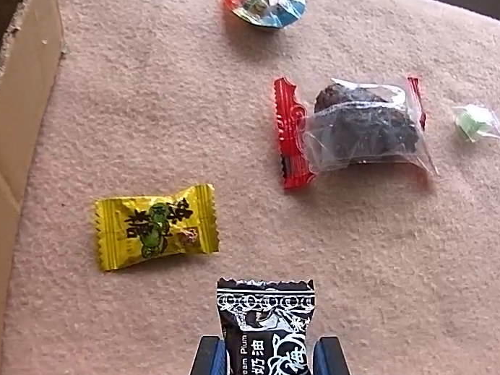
What length does the yellow sachet near x=139, y=229 have? Round it.
Best guess, 5 centimeters.
How far back from the lens is the yellow sachet near x=139, y=229? Round it.
That's 17 centimeters.
